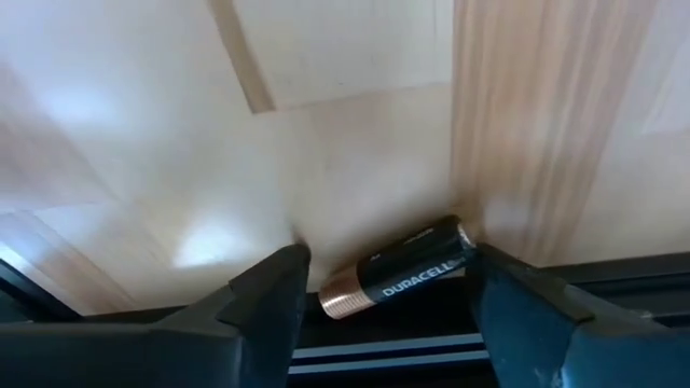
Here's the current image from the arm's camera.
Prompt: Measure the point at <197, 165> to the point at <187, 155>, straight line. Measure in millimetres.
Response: The distance is about 3 millimeters.

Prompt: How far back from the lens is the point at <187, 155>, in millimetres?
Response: Maybe 83 millimeters.

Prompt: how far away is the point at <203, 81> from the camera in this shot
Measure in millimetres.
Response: The camera is 71 millimeters from the point at <203, 81>.

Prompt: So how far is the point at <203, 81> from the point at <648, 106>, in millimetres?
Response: Around 91 millimeters.

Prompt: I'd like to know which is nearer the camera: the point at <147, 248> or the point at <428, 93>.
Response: Going with the point at <428, 93>.

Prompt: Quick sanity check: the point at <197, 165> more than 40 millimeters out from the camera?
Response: Yes.

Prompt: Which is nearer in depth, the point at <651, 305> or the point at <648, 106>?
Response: The point at <648, 106>, it seems.

